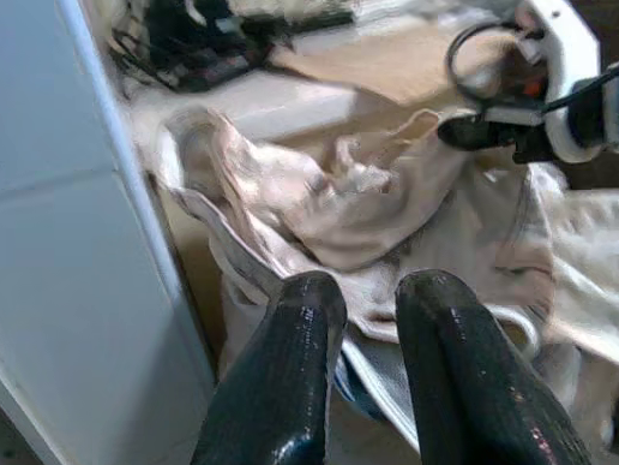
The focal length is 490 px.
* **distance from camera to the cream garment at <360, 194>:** 18 inches.
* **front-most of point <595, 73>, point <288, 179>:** Point <595, 73>.
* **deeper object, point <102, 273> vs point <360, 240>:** Point <360, 240>.
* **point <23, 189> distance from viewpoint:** 12 inches.
